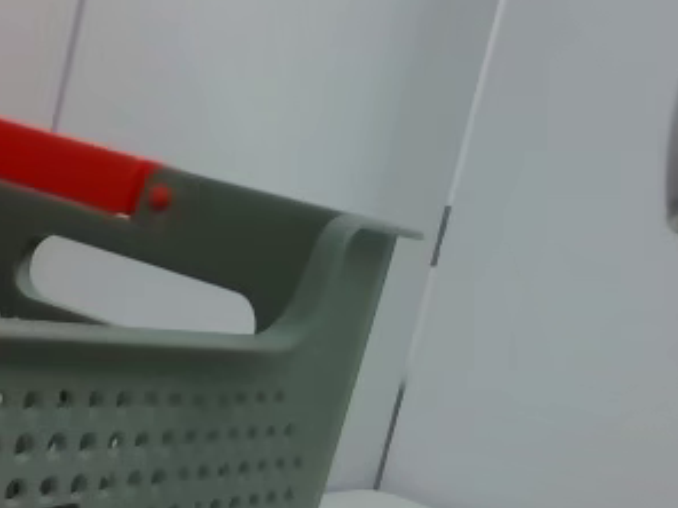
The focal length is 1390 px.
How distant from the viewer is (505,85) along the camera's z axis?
94.3 centimetres

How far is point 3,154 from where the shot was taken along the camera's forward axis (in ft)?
1.769

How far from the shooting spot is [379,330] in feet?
3.050

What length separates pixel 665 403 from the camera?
880mm

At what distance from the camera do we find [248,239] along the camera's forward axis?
48.4 cm

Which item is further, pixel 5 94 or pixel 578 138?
pixel 578 138

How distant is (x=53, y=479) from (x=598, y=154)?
0.652m

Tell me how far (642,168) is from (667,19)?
3.67 inches

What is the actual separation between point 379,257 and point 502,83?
0.558 m

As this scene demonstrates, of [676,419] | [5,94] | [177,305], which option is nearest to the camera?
[5,94]

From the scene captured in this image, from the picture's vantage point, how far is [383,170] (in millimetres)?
877

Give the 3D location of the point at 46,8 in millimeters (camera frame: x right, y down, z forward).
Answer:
(-127, -107, 615)

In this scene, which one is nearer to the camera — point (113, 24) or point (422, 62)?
point (113, 24)

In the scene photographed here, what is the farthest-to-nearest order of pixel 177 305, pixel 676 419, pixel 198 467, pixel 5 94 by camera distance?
pixel 676 419
pixel 177 305
pixel 5 94
pixel 198 467

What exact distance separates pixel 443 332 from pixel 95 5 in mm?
403

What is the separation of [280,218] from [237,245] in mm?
21

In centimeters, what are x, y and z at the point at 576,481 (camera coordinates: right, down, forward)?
(15.5, 14.9, 90.6)

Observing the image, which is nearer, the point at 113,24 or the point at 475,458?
the point at 113,24

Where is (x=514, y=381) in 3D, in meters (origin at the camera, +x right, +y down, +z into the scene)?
(0.117, 0.085, 0.930)

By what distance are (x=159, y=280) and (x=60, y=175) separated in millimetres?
206

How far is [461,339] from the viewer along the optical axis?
0.949m

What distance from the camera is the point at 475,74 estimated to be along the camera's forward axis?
94.2 cm

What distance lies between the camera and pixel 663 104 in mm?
890
